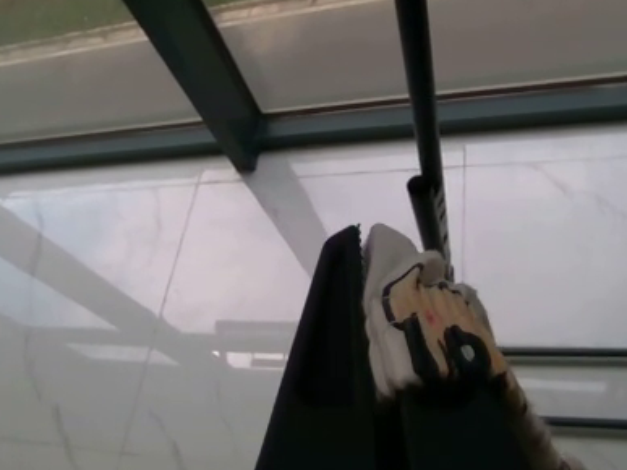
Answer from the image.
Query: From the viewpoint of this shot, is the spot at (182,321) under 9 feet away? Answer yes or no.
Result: yes
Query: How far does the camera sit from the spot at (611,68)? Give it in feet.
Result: about 4.4 feet
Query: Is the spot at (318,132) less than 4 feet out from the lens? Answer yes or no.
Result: no
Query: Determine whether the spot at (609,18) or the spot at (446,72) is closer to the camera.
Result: the spot at (609,18)
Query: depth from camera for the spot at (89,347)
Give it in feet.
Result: about 4.7 feet
